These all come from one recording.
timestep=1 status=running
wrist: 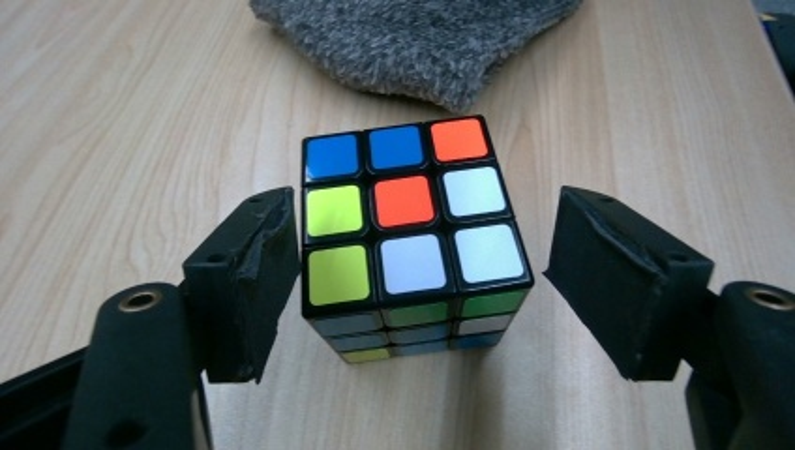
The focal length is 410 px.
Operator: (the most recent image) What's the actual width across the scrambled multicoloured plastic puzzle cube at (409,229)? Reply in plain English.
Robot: It's about 0.050 m across.
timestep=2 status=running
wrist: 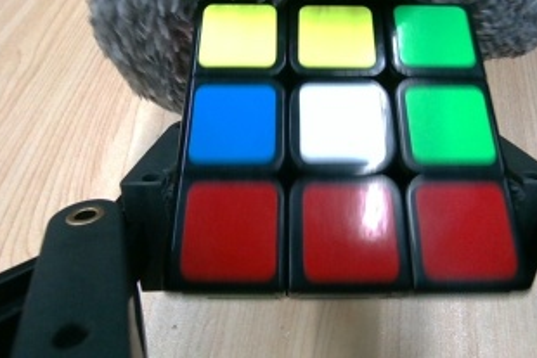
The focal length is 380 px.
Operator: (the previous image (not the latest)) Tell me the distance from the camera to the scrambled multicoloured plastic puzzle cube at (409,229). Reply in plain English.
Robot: 0.096 m.
